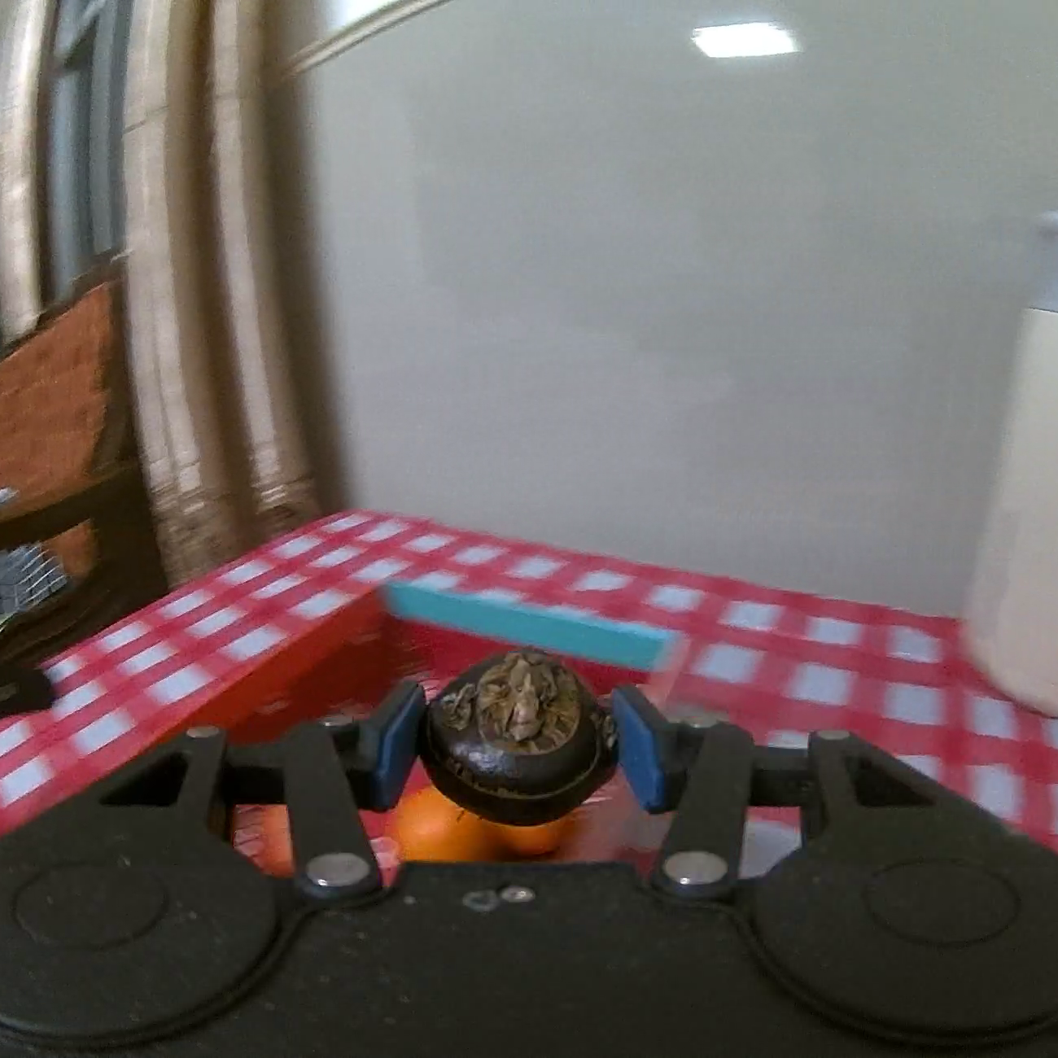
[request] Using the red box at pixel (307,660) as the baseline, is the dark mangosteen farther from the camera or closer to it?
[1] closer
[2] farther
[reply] 1
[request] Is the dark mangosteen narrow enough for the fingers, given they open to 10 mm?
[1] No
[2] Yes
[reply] 1
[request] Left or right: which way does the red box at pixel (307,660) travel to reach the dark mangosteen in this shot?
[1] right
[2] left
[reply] 1
